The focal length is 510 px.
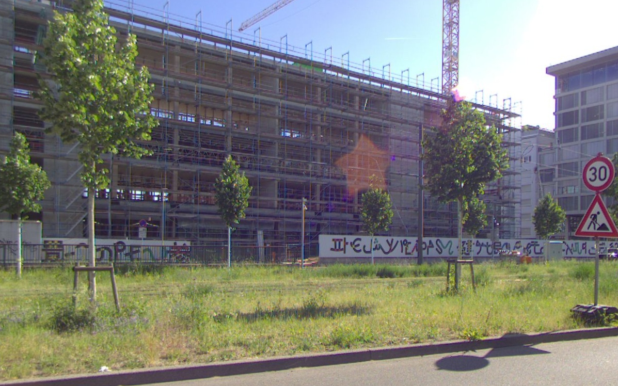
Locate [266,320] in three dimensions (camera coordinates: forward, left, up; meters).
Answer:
(8.16, 0.70, -1.99)

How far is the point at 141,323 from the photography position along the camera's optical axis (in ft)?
24.4

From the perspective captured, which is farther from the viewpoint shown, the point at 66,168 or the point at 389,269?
the point at 66,168

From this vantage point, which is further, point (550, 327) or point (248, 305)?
point (248, 305)

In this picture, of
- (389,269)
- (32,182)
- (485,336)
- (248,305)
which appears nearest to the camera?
(485,336)

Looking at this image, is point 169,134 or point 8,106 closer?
point 8,106

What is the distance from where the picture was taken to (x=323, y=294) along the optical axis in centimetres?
1392

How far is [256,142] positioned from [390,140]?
19355mm

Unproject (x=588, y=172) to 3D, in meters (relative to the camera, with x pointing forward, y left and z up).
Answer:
(9.19, -4.92, 0.33)

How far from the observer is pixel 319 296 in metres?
12.5

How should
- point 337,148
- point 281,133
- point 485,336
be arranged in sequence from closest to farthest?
point 485,336, point 281,133, point 337,148

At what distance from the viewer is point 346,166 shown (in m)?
65.0

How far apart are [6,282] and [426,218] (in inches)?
2141

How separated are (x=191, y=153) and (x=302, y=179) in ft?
40.6

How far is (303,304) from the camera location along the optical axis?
10318mm

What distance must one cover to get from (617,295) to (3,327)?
12.0 metres

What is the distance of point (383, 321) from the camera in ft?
25.5

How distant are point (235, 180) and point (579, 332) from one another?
2054cm

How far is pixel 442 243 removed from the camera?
56682mm

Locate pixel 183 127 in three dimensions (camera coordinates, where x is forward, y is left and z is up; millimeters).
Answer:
(48156, 11911, 5878)

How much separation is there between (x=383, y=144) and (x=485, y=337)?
5673 centimetres

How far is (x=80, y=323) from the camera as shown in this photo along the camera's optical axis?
26.3 feet

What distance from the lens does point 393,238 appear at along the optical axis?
52440mm
